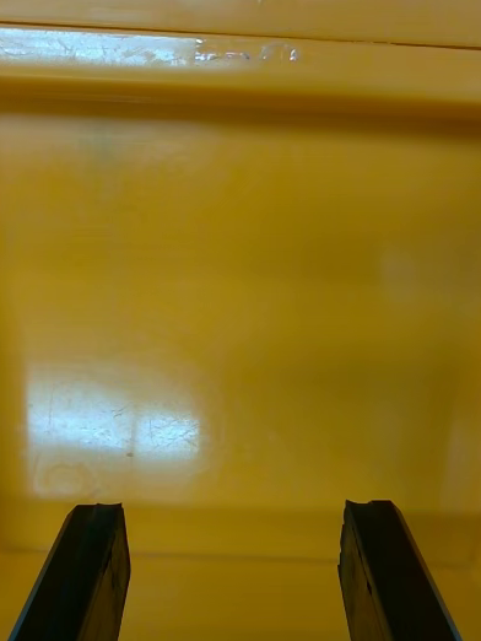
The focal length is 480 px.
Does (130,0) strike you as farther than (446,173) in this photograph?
No

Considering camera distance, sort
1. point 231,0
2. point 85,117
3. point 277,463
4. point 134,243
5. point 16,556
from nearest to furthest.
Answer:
point 231,0 → point 85,117 → point 134,243 → point 277,463 → point 16,556

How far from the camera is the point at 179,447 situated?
0.278 m

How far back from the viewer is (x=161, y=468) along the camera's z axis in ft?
0.932

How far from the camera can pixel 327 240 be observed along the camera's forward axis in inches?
9.07

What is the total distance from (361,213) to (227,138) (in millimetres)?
71

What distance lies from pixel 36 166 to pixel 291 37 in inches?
5.27

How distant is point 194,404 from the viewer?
26.7 cm

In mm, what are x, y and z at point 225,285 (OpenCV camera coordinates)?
(-8, -18, 240)

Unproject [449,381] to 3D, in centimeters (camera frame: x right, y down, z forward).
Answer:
(11.2, 3.2, 26.2)

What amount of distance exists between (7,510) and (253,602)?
6.19 inches

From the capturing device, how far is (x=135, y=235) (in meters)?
0.229

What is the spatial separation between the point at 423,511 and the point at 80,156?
27.6 centimetres

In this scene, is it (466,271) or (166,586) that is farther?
(166,586)

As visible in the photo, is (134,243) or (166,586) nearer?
(134,243)

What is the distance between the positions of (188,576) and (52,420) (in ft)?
0.420

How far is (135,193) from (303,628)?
0.255 meters

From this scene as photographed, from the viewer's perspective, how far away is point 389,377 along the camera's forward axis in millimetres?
260

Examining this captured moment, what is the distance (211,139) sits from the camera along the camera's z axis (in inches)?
8.34

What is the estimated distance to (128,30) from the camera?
5.52 inches

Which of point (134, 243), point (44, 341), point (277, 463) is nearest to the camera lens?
point (134, 243)

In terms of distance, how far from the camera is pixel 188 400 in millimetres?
266

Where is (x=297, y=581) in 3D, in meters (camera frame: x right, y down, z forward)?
(0.035, 0.158, 0.302)
